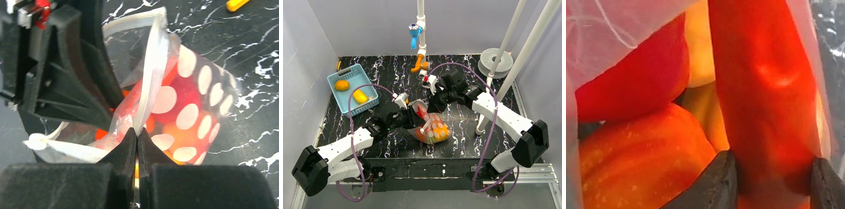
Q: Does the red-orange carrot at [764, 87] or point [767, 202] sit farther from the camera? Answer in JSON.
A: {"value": "point [767, 202]"}
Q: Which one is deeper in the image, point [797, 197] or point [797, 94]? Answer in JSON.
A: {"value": "point [797, 197]"}
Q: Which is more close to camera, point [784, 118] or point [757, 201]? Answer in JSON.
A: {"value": "point [784, 118]"}
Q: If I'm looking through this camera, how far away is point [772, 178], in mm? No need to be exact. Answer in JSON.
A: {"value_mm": 129}
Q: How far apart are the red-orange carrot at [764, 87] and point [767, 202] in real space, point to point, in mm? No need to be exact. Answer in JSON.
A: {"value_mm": 47}
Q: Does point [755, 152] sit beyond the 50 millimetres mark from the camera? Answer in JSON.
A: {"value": true}
